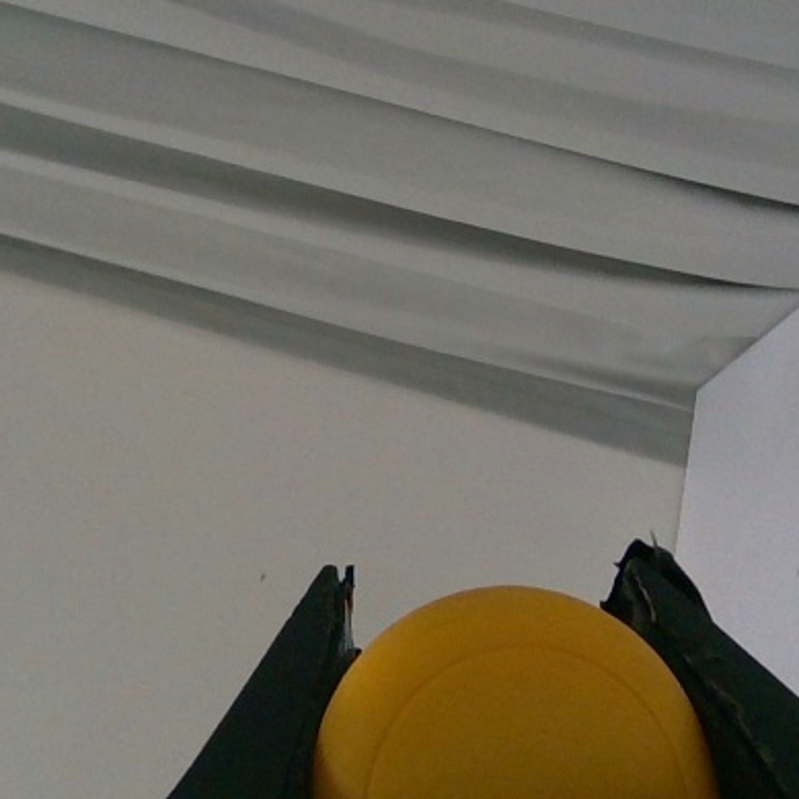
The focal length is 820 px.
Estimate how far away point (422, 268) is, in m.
0.751
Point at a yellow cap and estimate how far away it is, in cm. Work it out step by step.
Location: (508, 736)
Edge pixels: (321, 733), (699, 733)
Size in pixels = 699 − 321 = 378 px
Physical size ≈ 3.5 cm
Depth = focal length × physical size / size in pixels = 820 × 3.5 / 378 = 7.6 cm
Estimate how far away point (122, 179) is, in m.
0.713
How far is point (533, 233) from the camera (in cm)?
66.1
